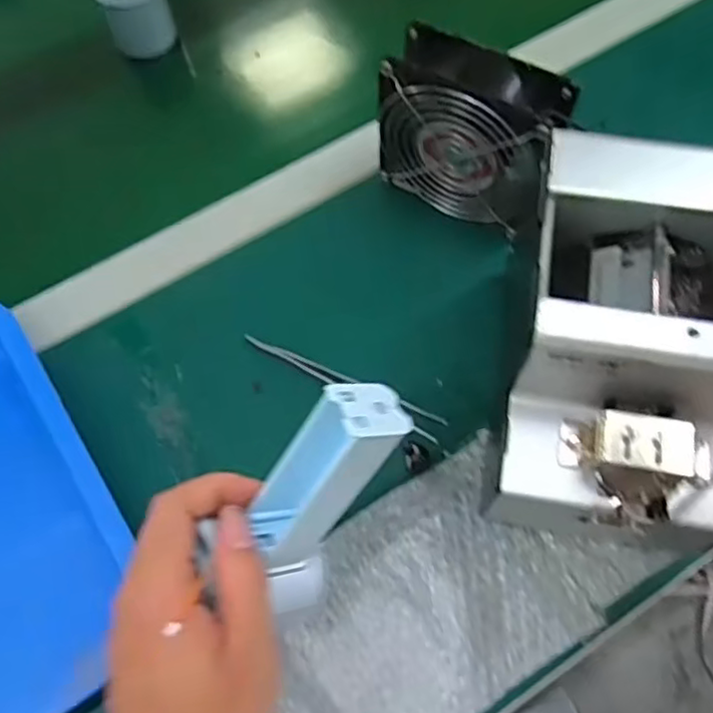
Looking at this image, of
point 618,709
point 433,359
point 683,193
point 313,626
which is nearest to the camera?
point 683,193

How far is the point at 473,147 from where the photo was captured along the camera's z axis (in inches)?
17.91

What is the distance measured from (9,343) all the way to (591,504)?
1.210 feet

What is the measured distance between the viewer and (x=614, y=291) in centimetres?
35.9

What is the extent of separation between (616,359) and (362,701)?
9.20 inches

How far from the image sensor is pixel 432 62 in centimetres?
42.9

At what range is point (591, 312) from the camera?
0.32 m

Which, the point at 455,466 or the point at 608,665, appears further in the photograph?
the point at 608,665

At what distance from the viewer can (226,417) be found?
1.523 feet

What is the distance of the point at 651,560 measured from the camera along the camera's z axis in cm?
41.3

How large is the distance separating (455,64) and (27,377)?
0.33m

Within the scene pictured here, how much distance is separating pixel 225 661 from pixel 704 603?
41.94 inches

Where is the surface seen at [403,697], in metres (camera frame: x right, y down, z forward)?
(0.026, 0.190, 0.388)

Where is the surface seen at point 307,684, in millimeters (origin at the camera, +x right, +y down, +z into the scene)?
(-28, 185, 393)

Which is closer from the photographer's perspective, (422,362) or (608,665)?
(422,362)

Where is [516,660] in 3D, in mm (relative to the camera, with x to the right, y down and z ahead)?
(91, 173, 396)

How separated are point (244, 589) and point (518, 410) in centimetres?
17.0

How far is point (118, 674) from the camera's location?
0.952 ft

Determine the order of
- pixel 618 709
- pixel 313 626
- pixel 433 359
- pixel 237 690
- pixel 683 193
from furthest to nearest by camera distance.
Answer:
1. pixel 618 709
2. pixel 433 359
3. pixel 313 626
4. pixel 683 193
5. pixel 237 690

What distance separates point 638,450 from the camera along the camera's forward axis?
337 mm

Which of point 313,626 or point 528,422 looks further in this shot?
point 313,626

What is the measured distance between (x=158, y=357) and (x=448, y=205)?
0.23 metres

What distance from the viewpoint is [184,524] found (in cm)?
29.9
